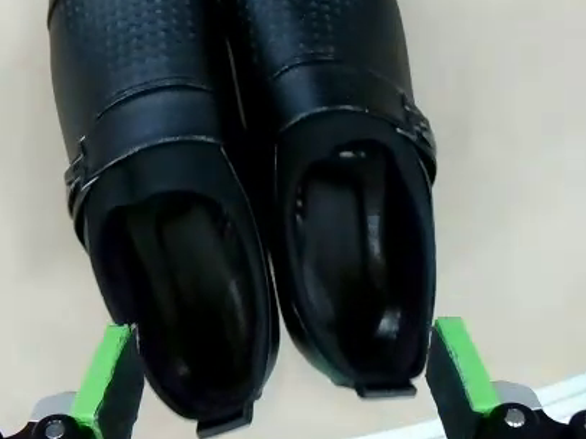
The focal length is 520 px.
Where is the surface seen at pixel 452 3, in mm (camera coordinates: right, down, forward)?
(91, -121, 269)

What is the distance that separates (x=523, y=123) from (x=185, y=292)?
22.3cm

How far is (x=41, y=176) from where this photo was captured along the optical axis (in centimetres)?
26.2

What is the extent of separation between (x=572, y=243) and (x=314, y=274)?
0.22m

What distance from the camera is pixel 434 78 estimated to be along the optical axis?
278mm

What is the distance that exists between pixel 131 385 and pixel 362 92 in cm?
12.7

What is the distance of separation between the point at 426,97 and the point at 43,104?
0.690ft

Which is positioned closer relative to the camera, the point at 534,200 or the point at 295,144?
the point at 295,144

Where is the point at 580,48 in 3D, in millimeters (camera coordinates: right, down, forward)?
(185, -107, 286)

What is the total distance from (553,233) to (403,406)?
0.496ft

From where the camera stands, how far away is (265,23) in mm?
199

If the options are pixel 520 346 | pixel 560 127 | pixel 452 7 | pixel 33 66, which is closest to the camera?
pixel 33 66

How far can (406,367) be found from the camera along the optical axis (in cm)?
20.8

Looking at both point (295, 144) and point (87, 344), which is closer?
point (295, 144)

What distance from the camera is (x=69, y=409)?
0.347 ft

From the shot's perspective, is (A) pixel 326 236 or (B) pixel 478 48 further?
(B) pixel 478 48

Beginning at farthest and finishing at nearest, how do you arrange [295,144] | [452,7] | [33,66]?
1. [452,7]
2. [33,66]
3. [295,144]

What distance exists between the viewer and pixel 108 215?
0.17m

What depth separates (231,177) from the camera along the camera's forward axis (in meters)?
0.18

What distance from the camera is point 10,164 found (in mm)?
258

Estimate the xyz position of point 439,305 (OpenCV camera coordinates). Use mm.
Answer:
(91, 54, 315)

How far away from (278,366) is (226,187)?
16.6cm

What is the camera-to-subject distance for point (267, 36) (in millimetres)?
198
